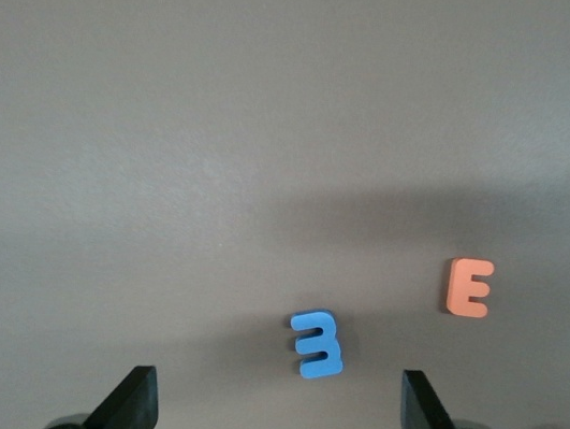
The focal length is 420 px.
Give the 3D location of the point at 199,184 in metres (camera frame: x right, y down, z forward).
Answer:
(-0.048, -0.017, 0.238)

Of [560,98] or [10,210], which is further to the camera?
[10,210]

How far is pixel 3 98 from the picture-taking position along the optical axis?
243 millimetres

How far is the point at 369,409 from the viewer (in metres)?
0.235

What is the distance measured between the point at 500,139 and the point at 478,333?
11.0 centimetres

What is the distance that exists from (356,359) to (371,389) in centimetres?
2.0

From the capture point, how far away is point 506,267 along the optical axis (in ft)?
0.745

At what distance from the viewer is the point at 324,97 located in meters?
0.231

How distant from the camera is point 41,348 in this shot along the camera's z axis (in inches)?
9.70

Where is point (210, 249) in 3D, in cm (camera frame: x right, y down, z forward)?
(-4.2, 2.0, 23.8)

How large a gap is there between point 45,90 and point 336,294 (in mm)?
199

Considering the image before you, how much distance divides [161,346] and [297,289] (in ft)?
0.283

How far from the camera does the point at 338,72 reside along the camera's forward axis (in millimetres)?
231

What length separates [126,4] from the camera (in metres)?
0.237

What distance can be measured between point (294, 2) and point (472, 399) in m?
0.245

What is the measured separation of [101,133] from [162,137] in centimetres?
3.5

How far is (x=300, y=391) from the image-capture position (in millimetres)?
237

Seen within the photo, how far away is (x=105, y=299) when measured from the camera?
0.797 feet

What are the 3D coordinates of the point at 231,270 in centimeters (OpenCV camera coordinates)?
(-3.0, 3.2, 23.8)

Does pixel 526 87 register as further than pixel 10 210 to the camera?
No
